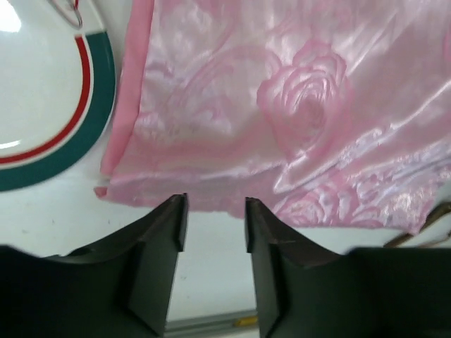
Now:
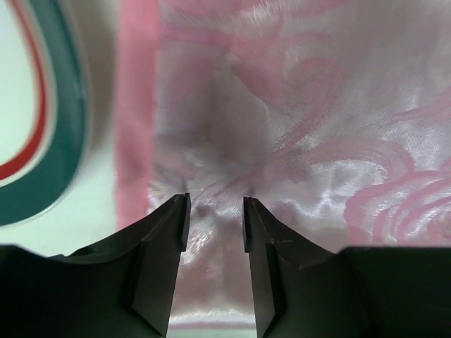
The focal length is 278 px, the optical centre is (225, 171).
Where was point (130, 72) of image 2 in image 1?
[127, 80]
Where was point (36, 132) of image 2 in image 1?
[73, 118]
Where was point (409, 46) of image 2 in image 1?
[243, 59]
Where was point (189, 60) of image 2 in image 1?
[155, 72]
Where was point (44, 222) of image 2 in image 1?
[58, 197]
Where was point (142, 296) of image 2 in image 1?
on the gripper
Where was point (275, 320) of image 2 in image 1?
on the gripper
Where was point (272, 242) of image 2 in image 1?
on the gripper
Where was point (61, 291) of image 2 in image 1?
on the gripper
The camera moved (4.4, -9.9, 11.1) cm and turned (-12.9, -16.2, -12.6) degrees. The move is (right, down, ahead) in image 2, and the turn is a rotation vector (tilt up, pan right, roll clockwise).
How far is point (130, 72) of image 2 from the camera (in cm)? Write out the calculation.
In image 1: (127, 80)
Lens distortion: small
Corrected for the turn = (127, 80) rotated by (12.9, 16.2, 12.6) degrees = (233, -2)
Shift in x = 233 - 130 = 103 px
Pixels from centre = 233 - 225 = 8 px
Depth = (focal length × move right - pixels from centre × move ahead) / shift = (278 × 4.4 - 8 × 11.1) / 103 = (1223.2 - 88.8) / 103 = 1134.4 / 103 = 11.0 cm
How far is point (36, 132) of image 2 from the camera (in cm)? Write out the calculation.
In image 1: (73, 118)
Lens distortion: small
Corrected for the turn = (73, 118) rotated by (12.9, 16.2, 12.6) degrees = (177, 35)
Shift in x = 177 - 36 = 141 px
Pixels from centre = 177 - 225 = -48 px
Depth = (focal length × move right - pixels from centre × move ahead) / shift = (278 × 4.4 - (-48) × 11.1) / 141 = (1223.2 - (-532.8)) / 141 = 1756 / 141 = 12.5 cm
